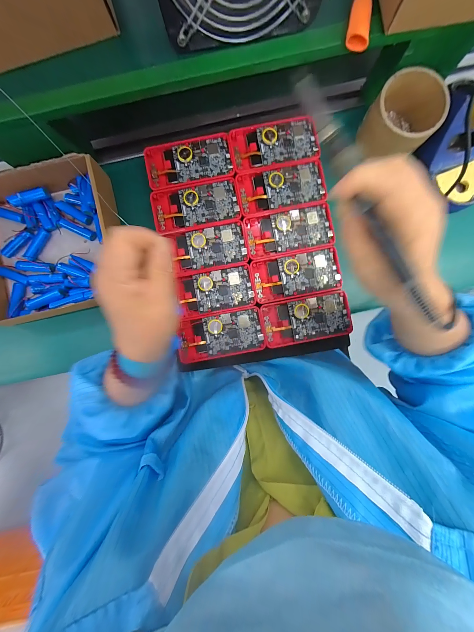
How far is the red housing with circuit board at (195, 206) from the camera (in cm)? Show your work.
Endpoints: (152, 214), (237, 198)
True size ≈ 12.2 cm
Size in the image = √((237 − 152)² + (214 − 198)²) = 86 px
Focal length ≈ 230 px
Distance from the camera = focal length × true size / size in the image = 230 × 12.2 / 86 = 32.6 cm
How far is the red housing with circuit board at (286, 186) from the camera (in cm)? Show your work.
Endpoints: (238, 195), (324, 178)
True size ≈ 12.4 cm
Size in the image = √((324 − 238)² + (195 − 178)²) = 88 px
Distance from the camera = focal length × true size / size in the image = 230 × 12.4 / 88 = 32.4 cm
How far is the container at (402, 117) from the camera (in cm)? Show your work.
Endpoints: (430, 69), (372, 157)
True size ≈ 14.3 cm
Size in the image = √((430 − 372)² + (157 − 69)²) = 105 px
Distance from the camera = focal length × true size / size in the image = 230 × 14.3 / 105 = 31.3 cm
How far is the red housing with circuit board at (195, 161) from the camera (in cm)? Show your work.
Endpoints: (146, 170), (230, 152)
True size ≈ 12.3 cm
Size in the image = √((230 − 146)² + (170 − 152)²) = 86 px
Distance from the camera = focal length × true size / size in the image = 230 × 12.3 / 86 = 32.9 cm
